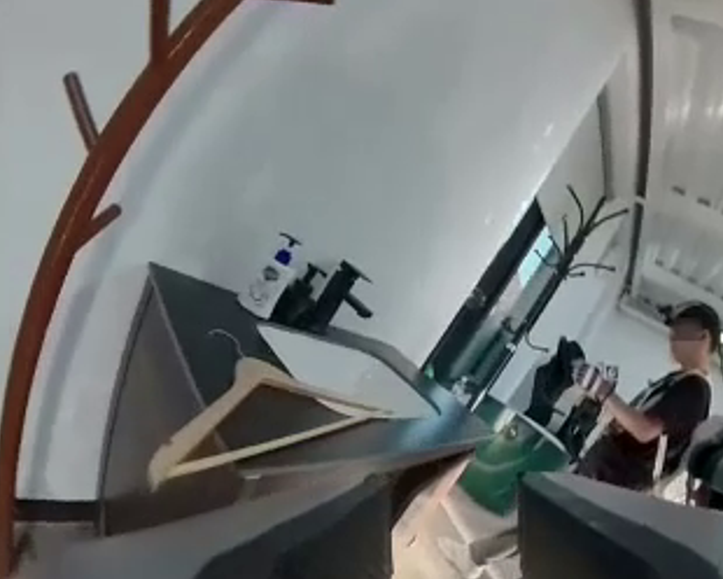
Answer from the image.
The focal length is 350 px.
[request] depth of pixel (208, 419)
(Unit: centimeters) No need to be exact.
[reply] 36
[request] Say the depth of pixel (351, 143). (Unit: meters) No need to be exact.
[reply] 0.78
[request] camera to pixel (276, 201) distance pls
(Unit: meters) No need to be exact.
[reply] 0.75
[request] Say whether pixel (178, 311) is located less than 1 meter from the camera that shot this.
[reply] Yes
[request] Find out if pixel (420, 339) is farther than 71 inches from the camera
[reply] No
